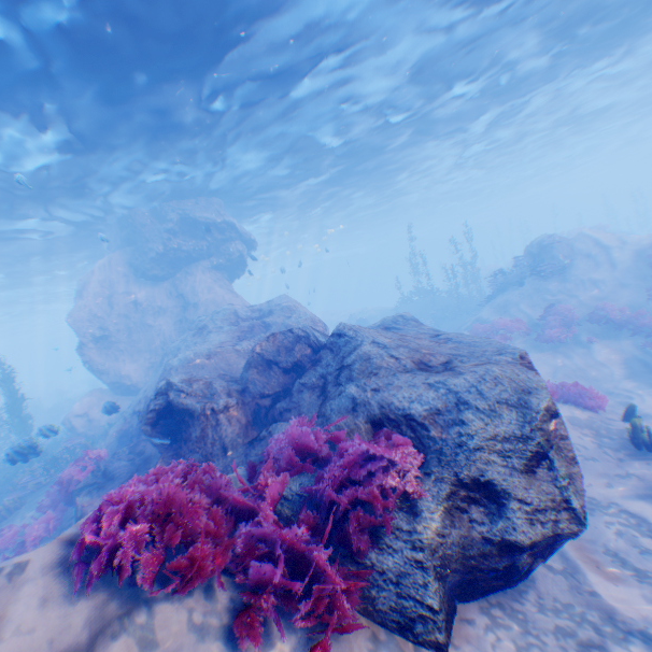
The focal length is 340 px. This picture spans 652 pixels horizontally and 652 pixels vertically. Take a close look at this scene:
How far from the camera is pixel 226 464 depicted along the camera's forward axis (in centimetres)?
595

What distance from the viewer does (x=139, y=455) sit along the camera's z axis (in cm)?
1001

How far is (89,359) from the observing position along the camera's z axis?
18.0 metres

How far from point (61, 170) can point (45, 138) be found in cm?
251

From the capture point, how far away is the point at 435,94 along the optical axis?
16716mm

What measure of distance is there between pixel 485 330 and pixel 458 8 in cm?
1302

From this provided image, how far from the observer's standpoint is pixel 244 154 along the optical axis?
17381 mm

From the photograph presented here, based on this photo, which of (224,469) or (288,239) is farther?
(288,239)

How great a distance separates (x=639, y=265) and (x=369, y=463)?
748 inches

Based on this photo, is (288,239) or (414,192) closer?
(414,192)

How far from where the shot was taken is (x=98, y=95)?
10794 mm

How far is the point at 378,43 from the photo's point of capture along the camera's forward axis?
474 inches

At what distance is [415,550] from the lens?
11.6ft

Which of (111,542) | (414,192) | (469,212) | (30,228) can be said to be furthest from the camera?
(469,212)

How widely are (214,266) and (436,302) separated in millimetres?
19381

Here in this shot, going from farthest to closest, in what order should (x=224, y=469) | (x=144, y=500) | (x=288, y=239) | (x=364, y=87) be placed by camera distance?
1. (x=288, y=239)
2. (x=364, y=87)
3. (x=224, y=469)
4. (x=144, y=500)

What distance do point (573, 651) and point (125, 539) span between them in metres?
4.41

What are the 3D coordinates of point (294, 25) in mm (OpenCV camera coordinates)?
(-943, -8913, 10238)

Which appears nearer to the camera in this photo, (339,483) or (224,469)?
(339,483)

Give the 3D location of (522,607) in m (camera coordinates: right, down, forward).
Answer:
(2.29, 3.28, 4.01)

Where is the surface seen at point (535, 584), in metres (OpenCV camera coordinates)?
(2.65, 3.28, 4.36)

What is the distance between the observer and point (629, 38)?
16596mm

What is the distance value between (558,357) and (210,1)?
16819 millimetres
